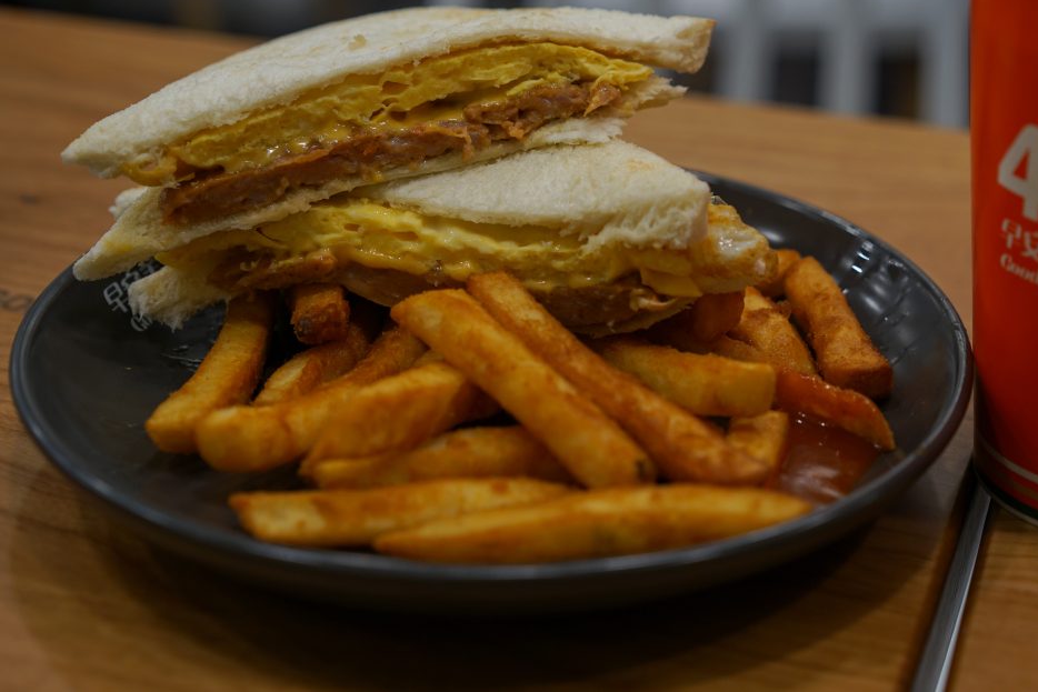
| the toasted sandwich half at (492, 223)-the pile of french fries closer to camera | the pile of french fries |
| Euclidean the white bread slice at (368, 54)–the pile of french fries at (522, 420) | 12.5 centimeters |
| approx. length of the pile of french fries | 14.7 centimeters |
